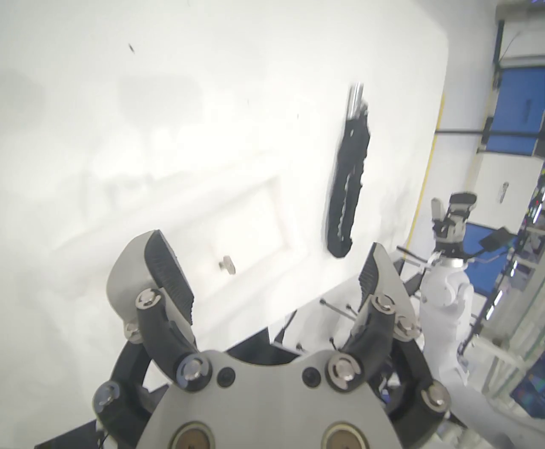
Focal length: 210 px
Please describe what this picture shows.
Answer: A two-fingered robotic gripper is positioned over a white table on which lie a long object with a black body and a silver end and a small beige piece, with a white robotic arm visible to the right.
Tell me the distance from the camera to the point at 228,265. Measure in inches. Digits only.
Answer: 10.7
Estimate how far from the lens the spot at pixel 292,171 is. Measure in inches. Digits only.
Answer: 12.1
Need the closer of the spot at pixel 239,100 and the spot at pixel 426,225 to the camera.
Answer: spot at pixel 239,100
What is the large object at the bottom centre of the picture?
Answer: A robotic gripper.
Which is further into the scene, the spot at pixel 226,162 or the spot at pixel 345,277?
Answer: spot at pixel 345,277
